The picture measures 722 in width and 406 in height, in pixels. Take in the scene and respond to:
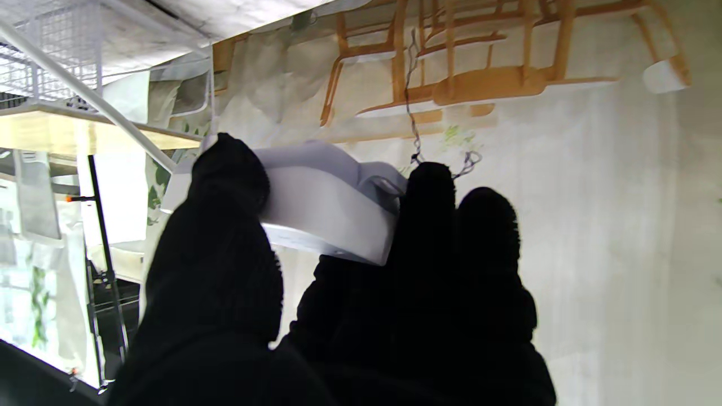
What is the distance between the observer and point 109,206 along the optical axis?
3.622 feet

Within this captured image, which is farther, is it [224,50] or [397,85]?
[224,50]

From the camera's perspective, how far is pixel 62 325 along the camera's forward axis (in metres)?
1.45

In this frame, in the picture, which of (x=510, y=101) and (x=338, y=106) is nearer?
(x=510, y=101)

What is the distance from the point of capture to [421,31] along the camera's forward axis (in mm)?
596

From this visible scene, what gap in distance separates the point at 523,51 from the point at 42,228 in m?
2.06

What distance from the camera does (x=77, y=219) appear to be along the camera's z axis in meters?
1.31

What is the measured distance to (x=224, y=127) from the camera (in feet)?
2.71

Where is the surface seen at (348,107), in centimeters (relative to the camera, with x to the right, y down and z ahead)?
(-1.2, -22.8, 65.1)

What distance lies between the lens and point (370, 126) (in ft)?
2.05

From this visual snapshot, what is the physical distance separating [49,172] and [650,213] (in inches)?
80.77

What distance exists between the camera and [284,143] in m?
0.72

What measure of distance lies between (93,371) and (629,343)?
189.3cm

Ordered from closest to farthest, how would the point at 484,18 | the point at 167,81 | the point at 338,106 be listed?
the point at 484,18 < the point at 338,106 < the point at 167,81

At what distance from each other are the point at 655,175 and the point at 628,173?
0.03m

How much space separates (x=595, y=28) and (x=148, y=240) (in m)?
1.23

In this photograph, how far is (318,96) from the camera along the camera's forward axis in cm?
68.8

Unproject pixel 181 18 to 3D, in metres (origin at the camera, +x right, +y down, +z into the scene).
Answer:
(-0.264, -0.303, 0.468)

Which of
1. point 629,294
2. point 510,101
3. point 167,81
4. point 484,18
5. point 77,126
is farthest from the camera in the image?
point 167,81

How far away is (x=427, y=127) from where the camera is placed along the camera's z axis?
1.863ft

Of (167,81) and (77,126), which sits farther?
(167,81)

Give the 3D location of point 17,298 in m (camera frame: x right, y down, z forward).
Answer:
(-1.846, 0.452, 1.648)

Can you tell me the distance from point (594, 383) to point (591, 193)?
10.50 inches
